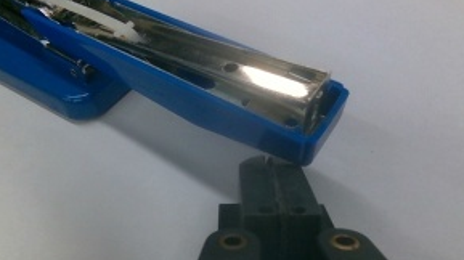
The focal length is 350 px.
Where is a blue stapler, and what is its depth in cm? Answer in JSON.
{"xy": [76, 47], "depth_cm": 12.1}
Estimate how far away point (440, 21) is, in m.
0.174
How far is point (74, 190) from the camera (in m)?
0.120
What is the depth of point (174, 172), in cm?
12.4
